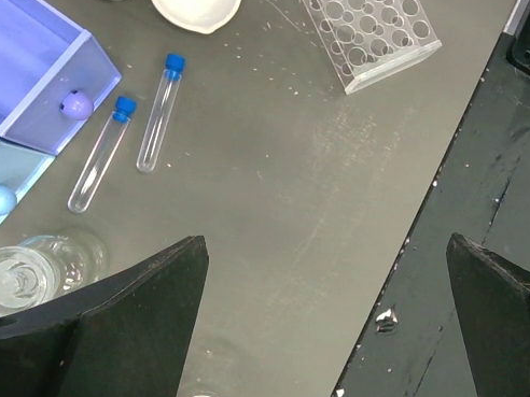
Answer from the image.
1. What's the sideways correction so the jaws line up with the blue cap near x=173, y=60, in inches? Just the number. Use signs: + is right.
-4.4
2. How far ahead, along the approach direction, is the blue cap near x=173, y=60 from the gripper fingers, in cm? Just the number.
18.8
